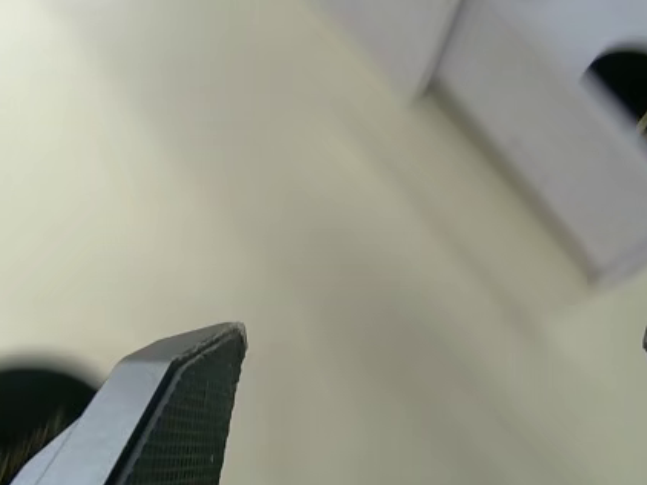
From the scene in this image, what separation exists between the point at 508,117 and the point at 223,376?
0.482 ft

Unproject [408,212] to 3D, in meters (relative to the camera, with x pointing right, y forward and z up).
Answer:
(0.030, 0.217, 0.011)

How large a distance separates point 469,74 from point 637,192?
69 millimetres

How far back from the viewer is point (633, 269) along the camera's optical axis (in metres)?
0.19

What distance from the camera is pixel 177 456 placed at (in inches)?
2.88

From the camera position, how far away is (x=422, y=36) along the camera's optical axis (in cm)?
20.5

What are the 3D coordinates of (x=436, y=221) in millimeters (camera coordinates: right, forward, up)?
(40, 216, 7)

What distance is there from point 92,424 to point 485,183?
181 millimetres

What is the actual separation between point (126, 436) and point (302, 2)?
0.22 meters

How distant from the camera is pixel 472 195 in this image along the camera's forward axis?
22.1cm

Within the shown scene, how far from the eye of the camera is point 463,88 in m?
0.21

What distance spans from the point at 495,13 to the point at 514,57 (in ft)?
0.05

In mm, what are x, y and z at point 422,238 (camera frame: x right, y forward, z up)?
(35, 212, 1)

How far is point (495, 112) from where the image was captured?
20.6 cm

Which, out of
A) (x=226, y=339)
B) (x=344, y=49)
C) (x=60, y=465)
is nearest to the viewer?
(x=60, y=465)

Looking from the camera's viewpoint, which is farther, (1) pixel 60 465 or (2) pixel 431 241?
(2) pixel 431 241

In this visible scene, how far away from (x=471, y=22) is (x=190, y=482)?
165 mm

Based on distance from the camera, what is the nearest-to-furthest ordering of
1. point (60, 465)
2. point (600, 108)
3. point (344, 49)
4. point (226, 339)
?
point (60, 465), point (226, 339), point (600, 108), point (344, 49)

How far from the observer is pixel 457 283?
0.21 metres

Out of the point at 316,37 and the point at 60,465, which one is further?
the point at 316,37

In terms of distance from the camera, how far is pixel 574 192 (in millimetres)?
194

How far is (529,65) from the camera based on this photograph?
7.18 inches
